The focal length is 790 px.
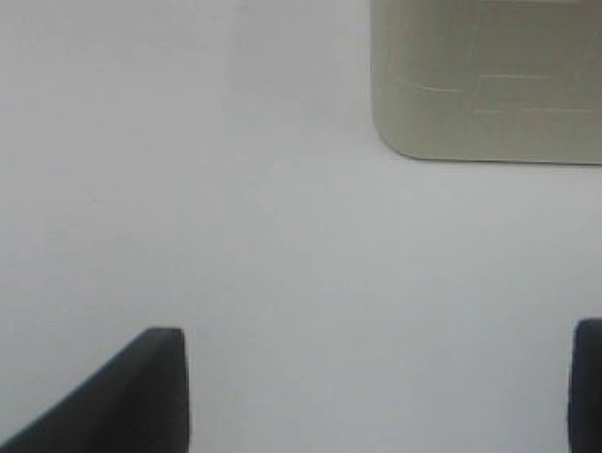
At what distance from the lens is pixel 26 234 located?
430 mm

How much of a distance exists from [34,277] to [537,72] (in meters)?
0.269

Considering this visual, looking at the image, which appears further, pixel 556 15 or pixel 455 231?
pixel 455 231

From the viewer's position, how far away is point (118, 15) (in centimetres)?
53.4

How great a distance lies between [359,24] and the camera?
52.8cm

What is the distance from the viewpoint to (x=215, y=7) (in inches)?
21.26

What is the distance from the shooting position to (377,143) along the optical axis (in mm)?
464

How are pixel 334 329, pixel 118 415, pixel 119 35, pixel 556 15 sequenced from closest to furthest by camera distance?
1. pixel 118 415
2. pixel 556 15
3. pixel 334 329
4. pixel 119 35

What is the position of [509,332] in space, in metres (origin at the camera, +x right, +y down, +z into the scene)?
(0.103, 0.053, 0.389)

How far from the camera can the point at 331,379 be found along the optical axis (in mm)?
379

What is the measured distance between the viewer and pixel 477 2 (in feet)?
1.119

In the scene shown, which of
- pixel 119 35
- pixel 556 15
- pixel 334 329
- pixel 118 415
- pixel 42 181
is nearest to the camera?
pixel 118 415

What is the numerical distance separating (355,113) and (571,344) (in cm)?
18.6

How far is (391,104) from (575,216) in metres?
0.120

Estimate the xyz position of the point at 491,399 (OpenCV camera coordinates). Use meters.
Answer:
(0.089, 0.080, 0.370)

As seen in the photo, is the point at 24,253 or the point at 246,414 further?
the point at 24,253

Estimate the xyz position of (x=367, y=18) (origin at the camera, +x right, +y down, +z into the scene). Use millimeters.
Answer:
(45, -142, 532)

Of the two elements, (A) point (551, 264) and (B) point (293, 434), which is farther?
(A) point (551, 264)

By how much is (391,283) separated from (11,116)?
0.801 feet

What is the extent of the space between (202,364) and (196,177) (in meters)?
0.115

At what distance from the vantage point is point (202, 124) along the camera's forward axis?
47.6 cm

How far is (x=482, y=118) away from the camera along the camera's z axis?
1.346 feet

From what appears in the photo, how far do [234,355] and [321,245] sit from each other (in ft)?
0.246
